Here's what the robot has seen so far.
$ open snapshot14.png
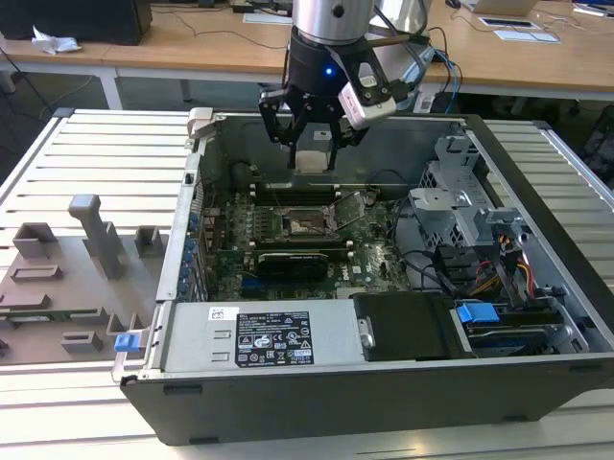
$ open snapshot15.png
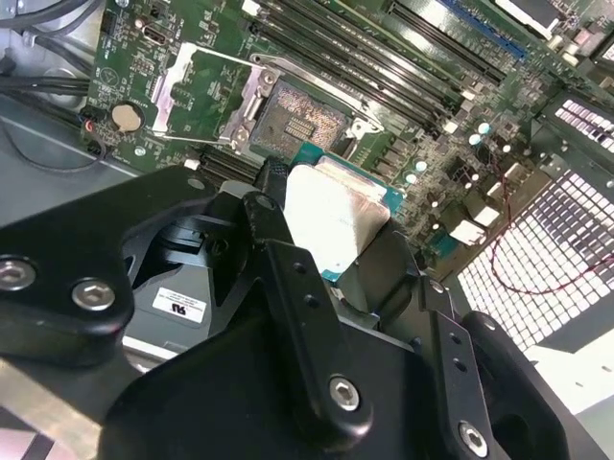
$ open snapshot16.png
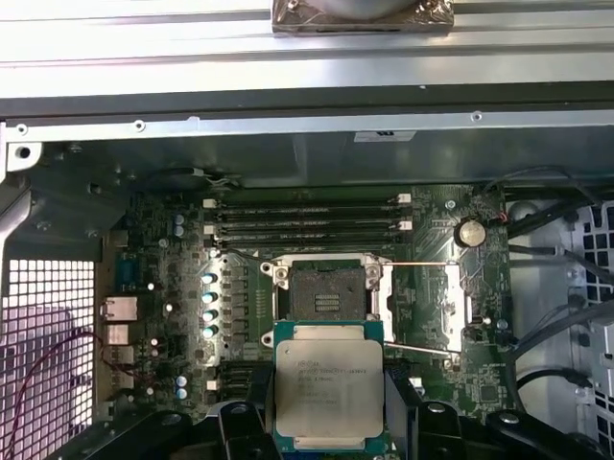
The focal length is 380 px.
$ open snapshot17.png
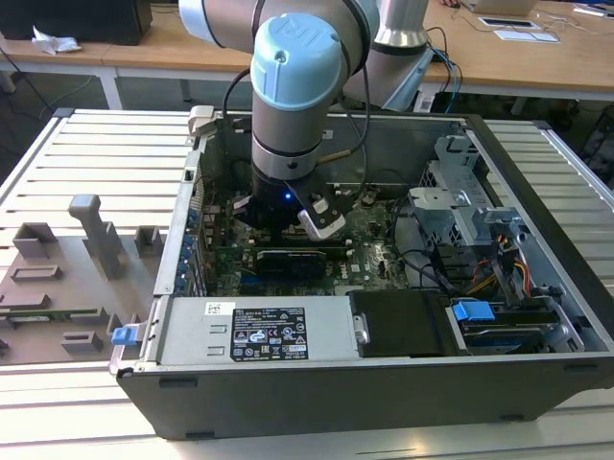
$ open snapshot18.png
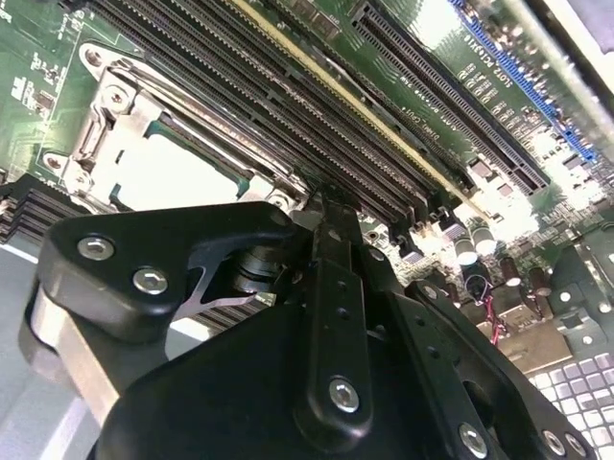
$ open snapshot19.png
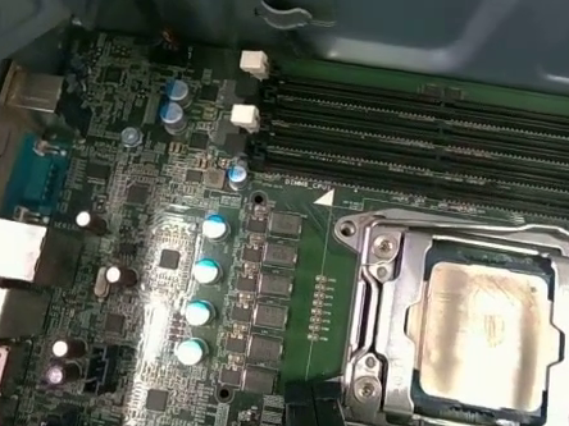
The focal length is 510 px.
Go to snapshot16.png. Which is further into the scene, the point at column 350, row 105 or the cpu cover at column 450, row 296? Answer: The cpu cover at column 450, row 296 is more distant.
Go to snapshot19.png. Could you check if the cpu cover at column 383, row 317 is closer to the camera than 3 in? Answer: No
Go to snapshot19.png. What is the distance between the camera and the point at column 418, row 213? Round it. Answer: Somewhere near 7 in.
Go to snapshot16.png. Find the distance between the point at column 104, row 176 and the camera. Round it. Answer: That's 9 in.
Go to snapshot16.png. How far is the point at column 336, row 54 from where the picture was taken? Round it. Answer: It's roughly 13 in from the lens.
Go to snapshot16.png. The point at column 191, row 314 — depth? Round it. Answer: The depth is 12 in.
